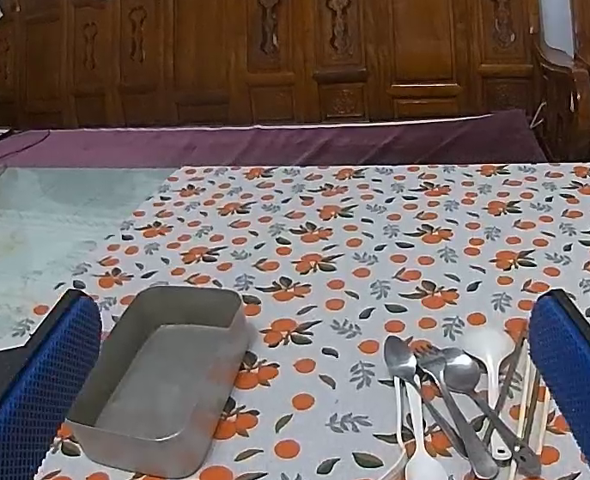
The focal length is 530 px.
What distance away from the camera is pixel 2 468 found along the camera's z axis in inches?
2.94

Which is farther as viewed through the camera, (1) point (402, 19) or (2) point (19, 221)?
(1) point (402, 19)

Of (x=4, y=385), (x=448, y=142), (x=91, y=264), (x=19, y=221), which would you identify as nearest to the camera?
(x=4, y=385)

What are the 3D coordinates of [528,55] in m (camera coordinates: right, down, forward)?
(0.673, -0.511, 1.342)

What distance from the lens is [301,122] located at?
1592mm

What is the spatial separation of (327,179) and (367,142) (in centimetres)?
48.5

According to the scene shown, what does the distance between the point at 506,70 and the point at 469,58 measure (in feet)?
0.375

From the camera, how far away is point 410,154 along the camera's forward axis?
123.0 cm

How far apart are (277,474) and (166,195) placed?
620mm

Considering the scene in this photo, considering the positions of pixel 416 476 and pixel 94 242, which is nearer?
pixel 416 476

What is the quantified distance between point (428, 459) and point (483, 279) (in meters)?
0.274

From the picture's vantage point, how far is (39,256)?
777 mm

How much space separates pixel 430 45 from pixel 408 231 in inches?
36.02

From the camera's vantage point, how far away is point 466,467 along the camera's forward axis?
385mm

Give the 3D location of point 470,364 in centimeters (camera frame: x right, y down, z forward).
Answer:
(16.1, 12.1, 46.8)

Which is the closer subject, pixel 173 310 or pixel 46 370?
pixel 46 370

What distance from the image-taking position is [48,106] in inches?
73.15

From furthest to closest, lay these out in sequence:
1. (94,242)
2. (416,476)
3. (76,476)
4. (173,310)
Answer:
(94,242) → (173,310) → (76,476) → (416,476)

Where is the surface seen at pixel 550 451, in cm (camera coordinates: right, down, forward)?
(20.5, 18.3, 37.7)

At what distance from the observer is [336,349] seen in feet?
1.760

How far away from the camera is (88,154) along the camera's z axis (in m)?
1.537

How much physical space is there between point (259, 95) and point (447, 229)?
1.047 metres

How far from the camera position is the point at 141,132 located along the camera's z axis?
1665 mm
